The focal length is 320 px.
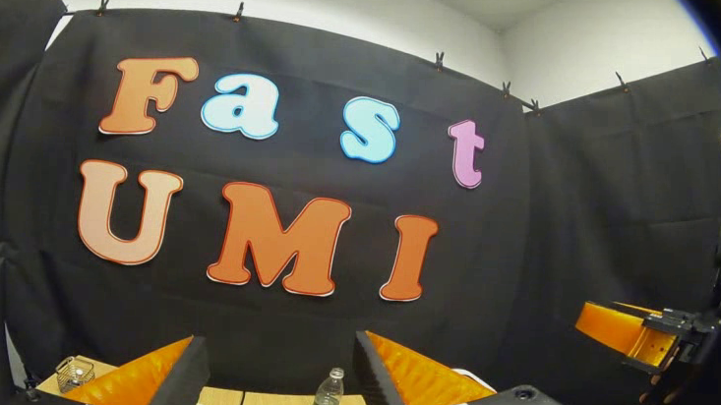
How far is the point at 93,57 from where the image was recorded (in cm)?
67.3

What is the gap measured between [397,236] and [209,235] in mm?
559

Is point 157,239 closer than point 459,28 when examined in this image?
Yes

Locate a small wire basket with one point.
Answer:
(73, 374)

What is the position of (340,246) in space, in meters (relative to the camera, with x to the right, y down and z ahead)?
(-0.054, 0.143, 0.899)

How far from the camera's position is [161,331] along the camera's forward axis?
0.69m

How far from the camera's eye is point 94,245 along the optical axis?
64.6cm

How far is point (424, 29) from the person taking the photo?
212.1cm

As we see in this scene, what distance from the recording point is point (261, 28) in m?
0.95

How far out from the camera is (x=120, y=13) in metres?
0.73

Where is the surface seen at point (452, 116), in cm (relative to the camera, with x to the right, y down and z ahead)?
(37.1, -36.4, 114.1)

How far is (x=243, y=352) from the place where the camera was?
77.3 cm

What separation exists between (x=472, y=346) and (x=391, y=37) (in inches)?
85.21

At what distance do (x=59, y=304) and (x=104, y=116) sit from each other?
0.71 meters

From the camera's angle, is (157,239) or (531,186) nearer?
(157,239)

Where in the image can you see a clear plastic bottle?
(326, 400)

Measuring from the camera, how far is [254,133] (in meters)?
0.86

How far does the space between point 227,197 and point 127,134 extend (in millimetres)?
382

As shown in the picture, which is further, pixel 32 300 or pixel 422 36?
pixel 422 36
